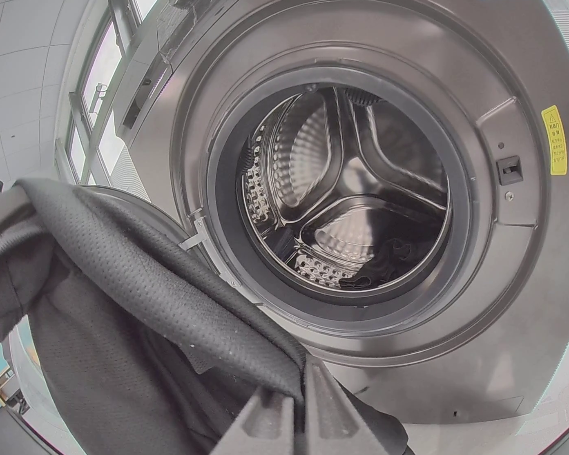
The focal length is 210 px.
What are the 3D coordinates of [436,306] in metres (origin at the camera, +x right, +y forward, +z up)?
(0.162, 0.186, -0.082)

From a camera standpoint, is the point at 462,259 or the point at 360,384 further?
the point at 360,384

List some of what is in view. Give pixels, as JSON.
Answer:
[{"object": "fabric", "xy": [130, 316]}]

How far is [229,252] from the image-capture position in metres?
0.315

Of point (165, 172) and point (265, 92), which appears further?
point (165, 172)

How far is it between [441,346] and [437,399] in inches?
5.29

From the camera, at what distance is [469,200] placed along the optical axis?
0.461 feet

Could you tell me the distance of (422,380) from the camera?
0.740 feet

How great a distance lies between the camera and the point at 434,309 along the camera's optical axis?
18.9 cm

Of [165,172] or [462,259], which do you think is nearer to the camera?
[462,259]

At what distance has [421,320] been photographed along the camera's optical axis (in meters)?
0.202

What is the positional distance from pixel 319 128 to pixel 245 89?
0.301 m

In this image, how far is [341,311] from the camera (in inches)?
11.55

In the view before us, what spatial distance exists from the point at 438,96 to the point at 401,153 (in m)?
0.302

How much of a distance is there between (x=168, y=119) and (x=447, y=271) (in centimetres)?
38.6

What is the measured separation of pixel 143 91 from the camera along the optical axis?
26.2 cm

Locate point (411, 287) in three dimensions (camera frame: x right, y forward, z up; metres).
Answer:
(0.167, 0.244, -0.076)

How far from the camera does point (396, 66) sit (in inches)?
5.29
